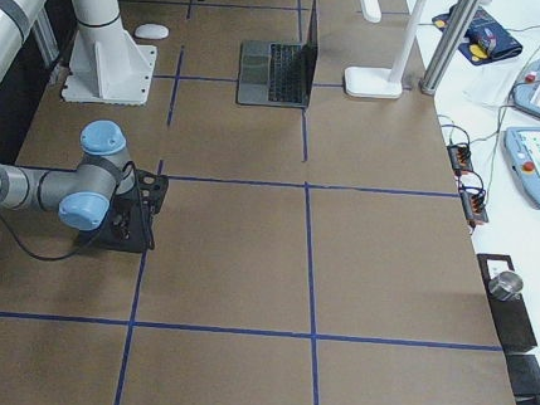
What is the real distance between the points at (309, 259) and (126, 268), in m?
0.435
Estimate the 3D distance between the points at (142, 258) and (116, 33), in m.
0.658
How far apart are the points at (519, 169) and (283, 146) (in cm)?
70.8
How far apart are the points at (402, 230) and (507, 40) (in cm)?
103.2
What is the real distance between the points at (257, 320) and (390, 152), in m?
0.625
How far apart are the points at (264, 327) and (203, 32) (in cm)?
105.7
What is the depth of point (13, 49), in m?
0.534
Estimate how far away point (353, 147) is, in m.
1.313
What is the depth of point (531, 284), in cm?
118.6
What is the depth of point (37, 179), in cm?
81.7
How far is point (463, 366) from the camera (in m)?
0.968
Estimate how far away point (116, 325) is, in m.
1.023
